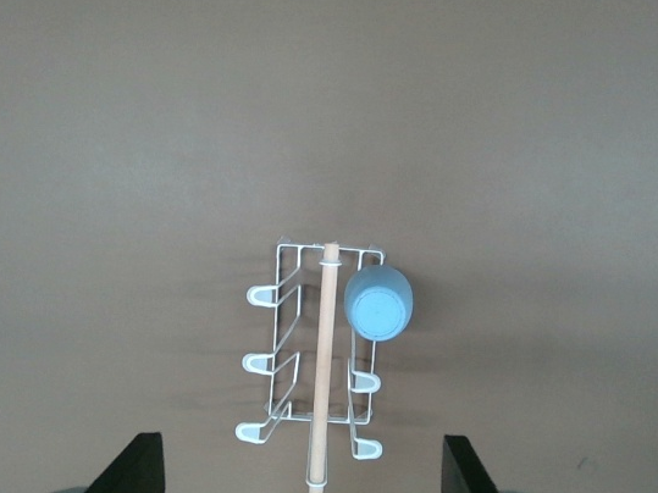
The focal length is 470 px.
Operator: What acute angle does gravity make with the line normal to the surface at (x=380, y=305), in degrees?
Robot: 6 deg.
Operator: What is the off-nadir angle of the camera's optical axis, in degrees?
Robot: 3 deg.
